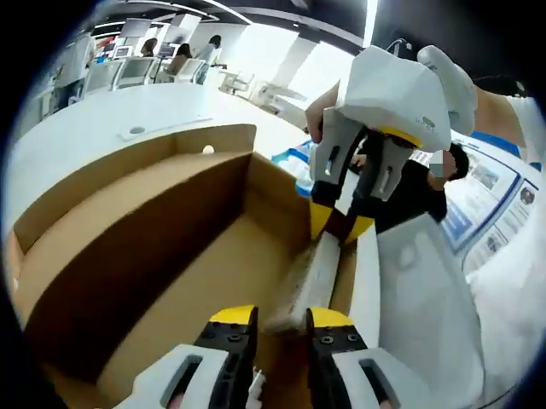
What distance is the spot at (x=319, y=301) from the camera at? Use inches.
5.3 in
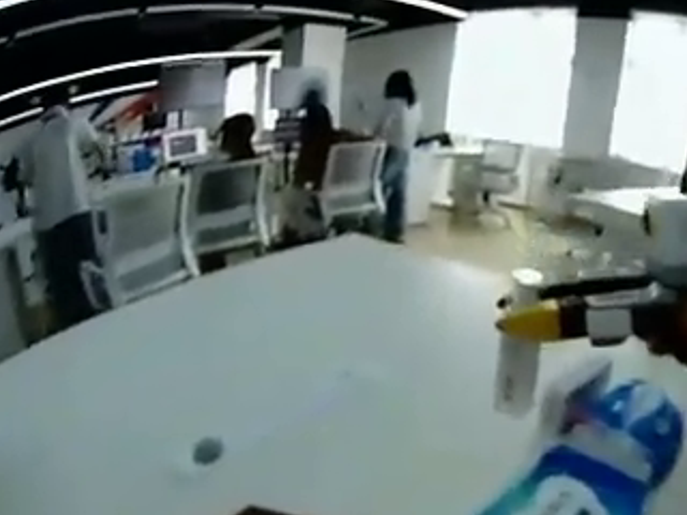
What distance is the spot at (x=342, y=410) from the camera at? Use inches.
20.8 in
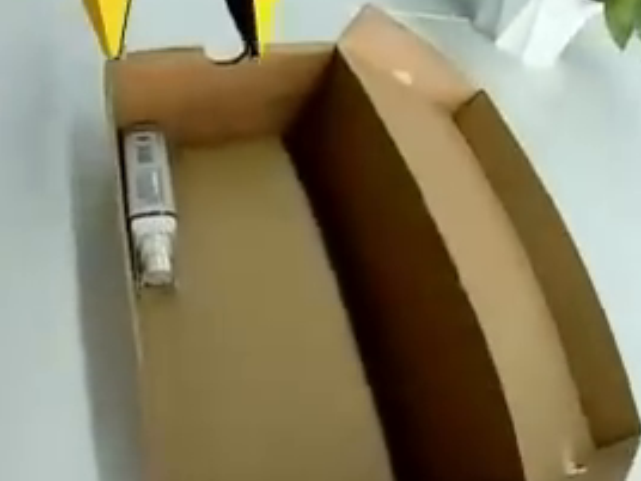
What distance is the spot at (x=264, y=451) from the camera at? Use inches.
10.1 in
